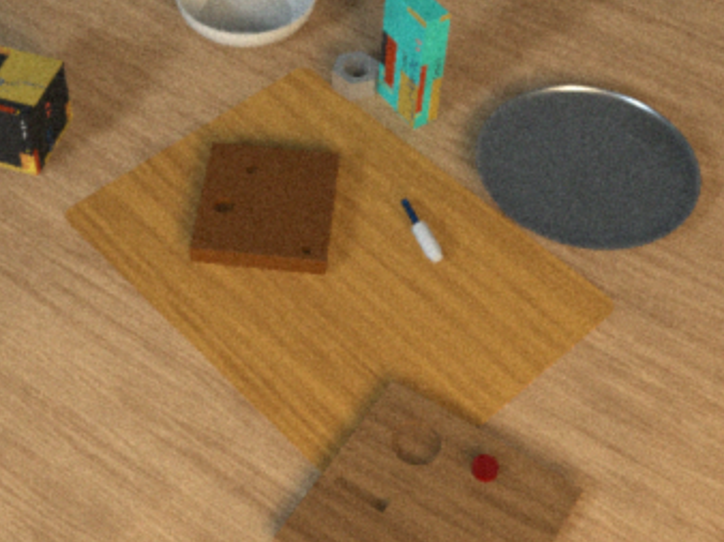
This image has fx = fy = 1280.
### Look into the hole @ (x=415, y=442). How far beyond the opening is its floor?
0.2 in

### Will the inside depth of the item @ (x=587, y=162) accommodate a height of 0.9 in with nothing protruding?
no

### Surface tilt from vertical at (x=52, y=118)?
0°

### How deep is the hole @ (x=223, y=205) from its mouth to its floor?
0.3 in

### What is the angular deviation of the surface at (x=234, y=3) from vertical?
90°

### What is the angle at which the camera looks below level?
52°

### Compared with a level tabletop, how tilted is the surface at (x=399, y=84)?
90°

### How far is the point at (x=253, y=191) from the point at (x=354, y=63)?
7.0 in

